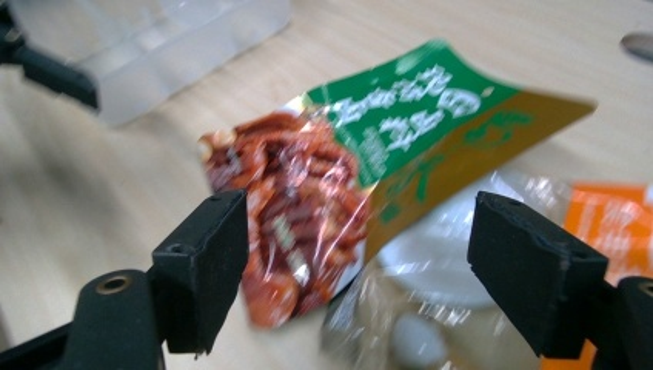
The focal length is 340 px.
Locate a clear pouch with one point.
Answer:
[431, 307]

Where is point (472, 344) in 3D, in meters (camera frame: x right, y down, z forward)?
(0.062, 0.068, 0.141)

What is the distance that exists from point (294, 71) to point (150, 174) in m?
0.16

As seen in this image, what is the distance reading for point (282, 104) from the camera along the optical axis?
0.29 meters

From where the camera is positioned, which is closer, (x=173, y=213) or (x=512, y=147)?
(x=512, y=147)

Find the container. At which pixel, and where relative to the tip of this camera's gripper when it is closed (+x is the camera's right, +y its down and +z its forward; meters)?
[176, 39], offset (-0.129, -0.124, 0.155)

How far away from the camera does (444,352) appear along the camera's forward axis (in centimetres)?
14.2

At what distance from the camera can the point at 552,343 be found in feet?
0.22

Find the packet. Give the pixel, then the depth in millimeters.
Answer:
(347,178), 229 millimeters

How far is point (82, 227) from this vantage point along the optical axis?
9.29 inches

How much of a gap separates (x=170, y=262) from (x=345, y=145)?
19.1 centimetres

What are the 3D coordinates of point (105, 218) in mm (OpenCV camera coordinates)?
(-159, 24, 239)

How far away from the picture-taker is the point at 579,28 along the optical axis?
0.33 metres

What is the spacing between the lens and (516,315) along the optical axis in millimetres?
78

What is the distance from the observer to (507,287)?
0.08m

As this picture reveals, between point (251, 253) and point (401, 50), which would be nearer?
point (251, 253)

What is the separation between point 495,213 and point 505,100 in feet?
0.57

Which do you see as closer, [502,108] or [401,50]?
[502,108]

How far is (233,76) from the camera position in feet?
1.04

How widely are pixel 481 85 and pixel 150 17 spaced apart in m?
0.35
